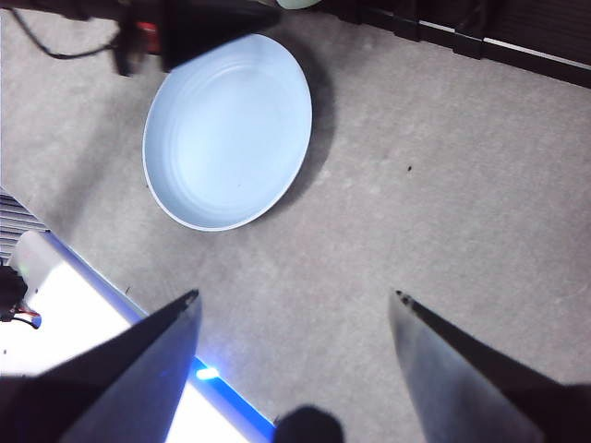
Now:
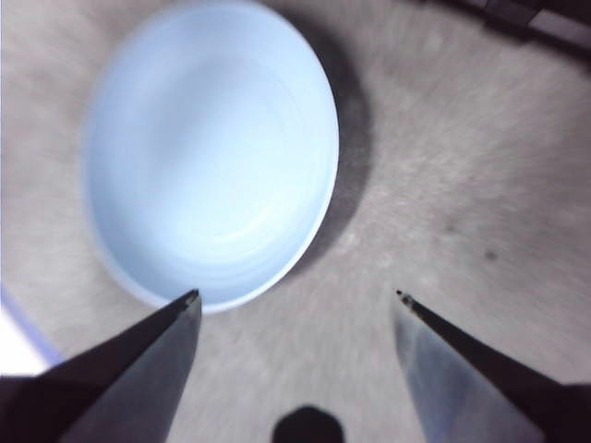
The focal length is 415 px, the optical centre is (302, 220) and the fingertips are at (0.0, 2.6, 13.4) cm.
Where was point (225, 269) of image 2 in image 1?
[243, 207]
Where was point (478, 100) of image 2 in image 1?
[398, 77]
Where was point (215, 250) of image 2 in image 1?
[236, 197]
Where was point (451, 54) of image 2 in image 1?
[377, 53]
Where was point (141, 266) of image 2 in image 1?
[190, 214]
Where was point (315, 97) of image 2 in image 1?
[296, 87]
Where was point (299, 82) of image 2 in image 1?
[287, 78]
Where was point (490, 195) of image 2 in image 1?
[407, 132]
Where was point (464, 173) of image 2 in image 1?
[391, 121]
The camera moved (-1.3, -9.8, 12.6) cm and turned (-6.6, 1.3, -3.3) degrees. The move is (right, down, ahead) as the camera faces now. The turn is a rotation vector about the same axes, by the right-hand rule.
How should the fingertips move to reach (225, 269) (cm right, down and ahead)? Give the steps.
Same point in image 1: (243, 207)
Lens distortion: small
Corrected for the turn = (243, 207) rotated by (6.6, -1.3, 3.3) degrees = (235, 155)
Parallax in y = 155 - 269 = -114 px
Pixels from centre = 155 - 220 = -65 px
Depth = (focal length · move down - pixels from centre · move ahead) / parallax = (415 · (-9.8) - (-65) · 12.6) / (-114) = (-4067 - (-819)) / (-114) = -3248 / (-114) = 28.5 cm
Right of the camera = (x - centre x) · depth / focal length = (225 - 302) · 28.5 / 415 = -5.3 cm
Down from the camera = (y - centre y) · depth / focal length = (269 - 220) · 28.5 / 415 = 3.4 cm
From the fingertips = (right, down, depth) - fingertips = (-5.3, 3.4, 28.5) - (0.0, 2.6, 13.4) = (-5.3, 0.8, 15.1) cm
Between the fingers? no
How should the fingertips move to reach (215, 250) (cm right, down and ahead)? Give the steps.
Same point in image 1: (236, 197)
Lens distortion: small
Corrected for the turn = (236, 197) rotated by (6.6, -1.3, 3.3) degrees = (228, 144)
Parallax in y = 144 - 250 = -106 px
Pixels from centre = 144 - 220 = -76 px
Depth = (focal length · move down - pixels from centre · move ahead) / parallax = (415 · (-9.8) - (-76) · 12.6) / (-106) = (-4067 - (-957.6)) / (-106) = -3109.4 / (-106) = 29.3 cm
Right of the camera = (x - centre x) · depth / focal length = (215 - 302) · 29.3 / 415 = -6.1 cm
Down from the camera = (y - centre y) · depth / focal length = (250 - 220) · 29.3 / 415 = 2.1 cm
From the fingertips = (right, down, depth) - fingertips = (-6.1, 2.1, 29.3) - (0.0, 2.6, 13.4) = (-6.1, -0.5, 15.9) cm
Between the fingers? no
